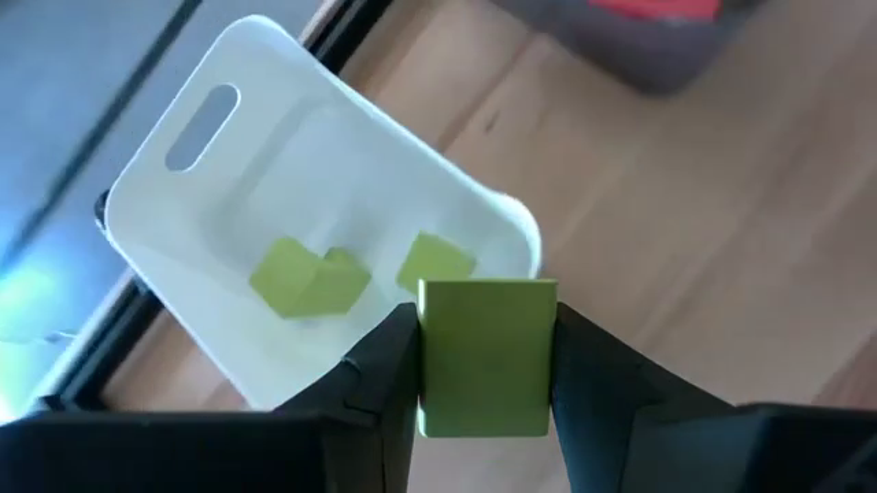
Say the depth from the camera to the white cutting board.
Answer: That's 28.6 cm.
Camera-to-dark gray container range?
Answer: It's roughly 24.3 cm from the lens.
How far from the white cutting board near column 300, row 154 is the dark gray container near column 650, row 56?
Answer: The distance is about 21.5 cm.
